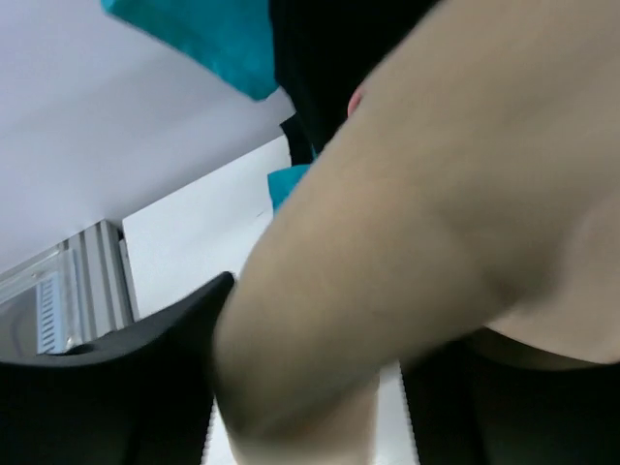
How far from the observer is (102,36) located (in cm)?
42.6

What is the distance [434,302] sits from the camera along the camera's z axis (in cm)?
8.9

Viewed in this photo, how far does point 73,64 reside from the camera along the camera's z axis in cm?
43.4

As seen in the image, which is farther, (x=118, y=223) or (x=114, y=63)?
(x=118, y=223)

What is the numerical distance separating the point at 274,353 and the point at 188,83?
0.504 m

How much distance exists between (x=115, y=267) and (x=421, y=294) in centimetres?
57.4

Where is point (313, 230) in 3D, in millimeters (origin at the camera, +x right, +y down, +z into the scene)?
(1, 0, 91)

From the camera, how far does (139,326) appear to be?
9.3 centimetres

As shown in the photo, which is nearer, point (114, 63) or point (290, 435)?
point (290, 435)

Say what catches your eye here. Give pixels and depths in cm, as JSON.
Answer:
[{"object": "beige fabric", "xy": [436, 195], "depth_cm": 8.4}]

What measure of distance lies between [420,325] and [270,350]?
0.123 ft

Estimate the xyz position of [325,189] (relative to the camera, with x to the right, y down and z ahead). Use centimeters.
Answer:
(0.4, -1.0, 9.2)

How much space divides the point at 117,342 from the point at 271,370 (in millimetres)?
36

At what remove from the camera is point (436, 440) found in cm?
9.5

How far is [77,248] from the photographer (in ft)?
1.962

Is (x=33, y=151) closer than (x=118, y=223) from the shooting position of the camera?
Yes

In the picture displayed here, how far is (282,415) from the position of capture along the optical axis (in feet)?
0.327

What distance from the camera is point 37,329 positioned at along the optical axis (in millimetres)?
535
